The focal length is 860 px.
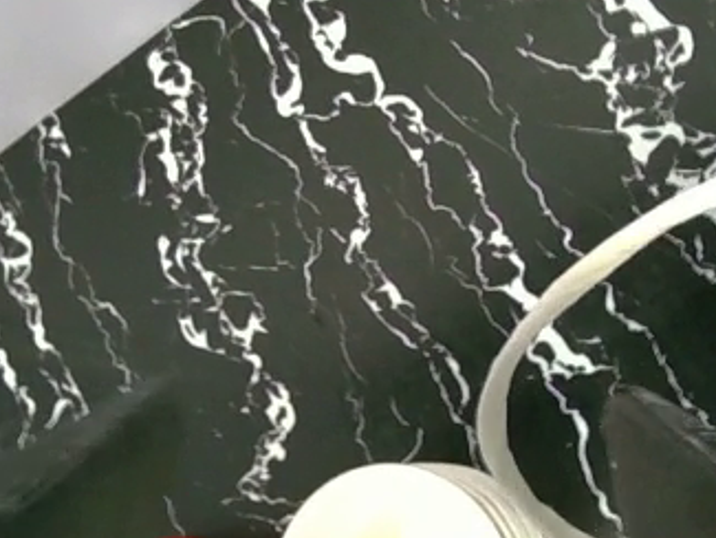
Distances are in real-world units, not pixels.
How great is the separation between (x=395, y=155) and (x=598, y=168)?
0.114 meters

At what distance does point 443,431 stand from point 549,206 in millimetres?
130

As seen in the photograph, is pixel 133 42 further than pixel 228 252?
Yes

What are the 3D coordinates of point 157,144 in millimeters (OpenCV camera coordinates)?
(-126, -79, 554)

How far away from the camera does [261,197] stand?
518 mm

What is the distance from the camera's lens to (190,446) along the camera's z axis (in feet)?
1.656

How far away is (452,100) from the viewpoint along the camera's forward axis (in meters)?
0.481

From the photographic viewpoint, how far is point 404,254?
1.558ft

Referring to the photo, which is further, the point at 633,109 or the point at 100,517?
the point at 633,109

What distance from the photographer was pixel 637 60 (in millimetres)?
444

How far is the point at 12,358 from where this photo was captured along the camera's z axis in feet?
1.868

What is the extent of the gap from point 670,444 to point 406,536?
27.3 cm

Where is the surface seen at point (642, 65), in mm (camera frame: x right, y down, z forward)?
(148, -106, 443)

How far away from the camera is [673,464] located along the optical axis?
0.356 feet

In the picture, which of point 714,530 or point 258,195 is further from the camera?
point 258,195

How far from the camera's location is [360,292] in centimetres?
48.2

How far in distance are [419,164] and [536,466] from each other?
176 millimetres

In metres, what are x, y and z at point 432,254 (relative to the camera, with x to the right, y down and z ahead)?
(0.041, -0.008, 0.468)

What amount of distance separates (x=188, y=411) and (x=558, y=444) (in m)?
0.218

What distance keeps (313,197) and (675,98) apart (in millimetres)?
206

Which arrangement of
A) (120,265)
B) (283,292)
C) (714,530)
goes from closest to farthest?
(714,530) → (283,292) → (120,265)

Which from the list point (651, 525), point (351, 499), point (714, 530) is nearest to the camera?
point (714, 530)

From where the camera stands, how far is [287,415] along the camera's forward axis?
1.589 feet
